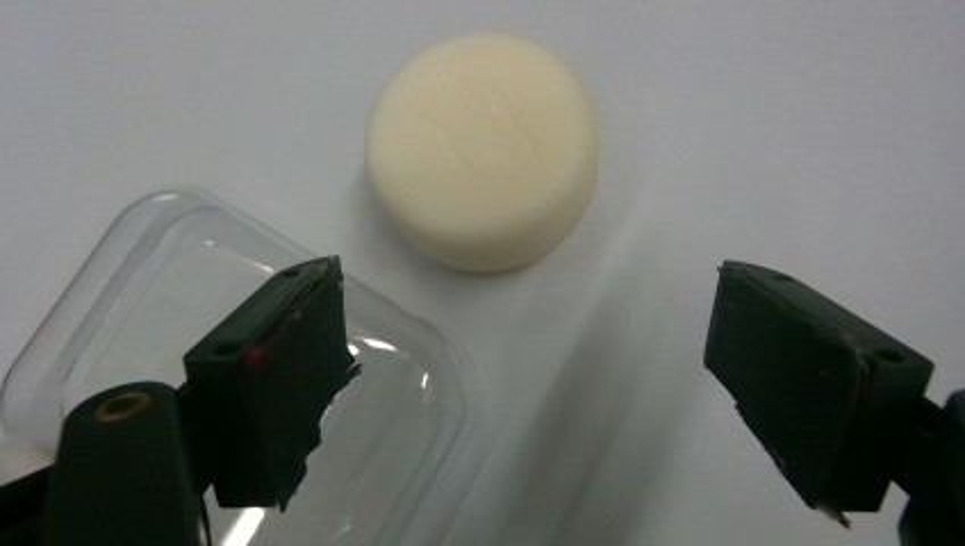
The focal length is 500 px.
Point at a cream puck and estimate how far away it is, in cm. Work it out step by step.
Pixel: (483, 149)
Opposite edges: (481, 32), (481, 271)
Apparent size = 271 − 32 = 239 px
Actual size ≈ 6.8 cm
Distance = focal length × actual size / apparent size = 500 × 6.8 / 239 = 14.2 cm
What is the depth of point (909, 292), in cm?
14.0
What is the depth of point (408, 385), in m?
0.156
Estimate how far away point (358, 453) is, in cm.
15.3
